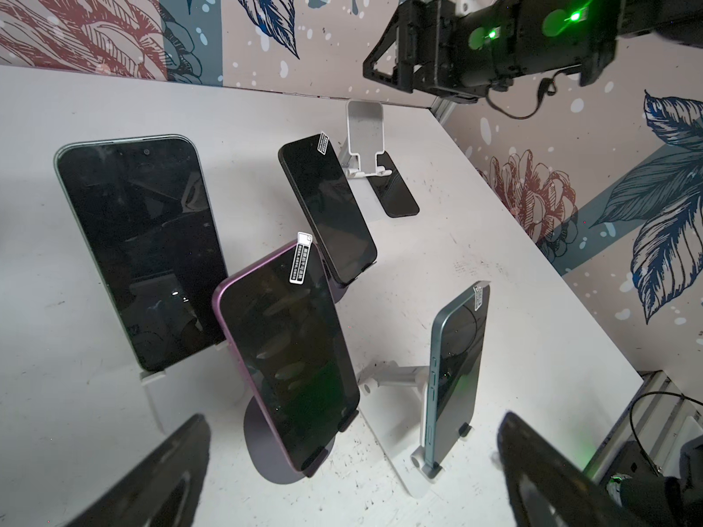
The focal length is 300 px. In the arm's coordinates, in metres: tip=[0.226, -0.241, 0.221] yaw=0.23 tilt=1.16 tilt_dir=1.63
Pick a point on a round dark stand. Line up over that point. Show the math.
Round dark stand: pixel (267, 454)
Going straight down, the gripper lands at: (256, 477)
Error right in the picture ~ 0.007 m
Error up in the picture ~ 0.016 m
Picture right, in the arm's axes = (cos(yaw), sin(yaw)) = (cos(0.23), sin(0.23)) = (0.974, 0.228)
Picture up, in the arm's axes = (-sin(yaw), cos(yaw)) = (-0.228, 0.974)
Move = error right * picture right + error up * picture up = 0.007 * (0.974, 0.228) + 0.016 * (-0.228, 0.974) = (0.003, 0.017) m
Goal = tip + move = (0.226, -0.241) + (0.003, 0.017) = (0.229, -0.224) m
Distance to move = sqrt(0.003**2 + 0.017**2) = 0.017 m
Already lined up (within 0.02 m)? 0.017 < 0.02, so yes
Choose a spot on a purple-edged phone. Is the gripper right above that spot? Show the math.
Purple-edged phone: pixel (276, 315)
Going straight down, the gripper lands at: (256, 477)
Error right in the picture ~ -0.020 m (as if seen from straight overhead; perspective puts the point's pixel right of the landing spot)
Error up in the picture ~ 0.066 m
Picture right, in the arm's axes = (cos(yaw), sin(yaw)) = (cos(0.23), sin(0.23)) = (0.974, 0.228)
Picture up, in the arm's axes = (-sin(yaw), cos(yaw)) = (-0.228, 0.974)
Move = error right * picture right + error up * picture up = -0.020 * (0.974, 0.228) + 0.066 * (-0.228, 0.974) = (-0.035, 0.060) m
Goal = tip + move = (0.226, -0.241) + (-0.035, 0.060) = (0.191, -0.181) m
Distance to move = sqrt((-0.035)**2 + 0.060**2) = 0.069 m
Lined up (within 0.02 m)? 0.069 >= 0.02, so no
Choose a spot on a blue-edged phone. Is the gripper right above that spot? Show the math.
Blue-edged phone: pixel (460, 319)
Going straight down, the gripper lands at: (256, 477)
Error right in the picture ~ 0.106 m
Error up in the picture ~ 0.078 m
Picture right, in the arm's axes = (cos(yaw), sin(yaw)) = (cos(0.23), sin(0.23)) = (0.974, 0.228)
Picture up, in the arm's axes = (-sin(yaw), cos(yaw)) = (-0.228, 0.974)
Move = error right * picture right + error up * picture up = 0.106 * (0.974, 0.228) + 0.078 * (-0.228, 0.974) = (0.085, 0.100) m
Goal = tip + move = (0.226, -0.241) + (0.085, 0.100) = (0.311, -0.141) m
Distance to move = sqrt(0.085**2 + 0.100**2) = 0.131 m
Lined up (within 0.02 m)? 0.131 >= 0.02, so no
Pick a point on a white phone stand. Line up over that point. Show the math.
White phone stand: pixel (364, 143)
Going straight down, the gripper lands at: (256, 477)
Error right in the picture ~ 0.071 m
Error up in the picture ~ 0.359 m
Picture right, in the arm's axes = (cos(yaw), sin(yaw)) = (cos(0.23), sin(0.23)) = (0.974, 0.228)
Picture up, in the arm's axes = (-sin(yaw), cos(yaw)) = (-0.228, 0.974)
Move = error right * picture right + error up * picture up = 0.071 * (0.974, 0.228) + 0.359 * (-0.228, 0.974) = (-0.013, 0.366) m
Goal = tip + move = (0.226, -0.241) + (-0.013, 0.366) = (0.213, 0.125) m
Distance to move = sqrt((-0.013)**2 + 0.366**2) = 0.366 m
Already lined up (within 0.02 m)? 0.366 >= 0.02, so no
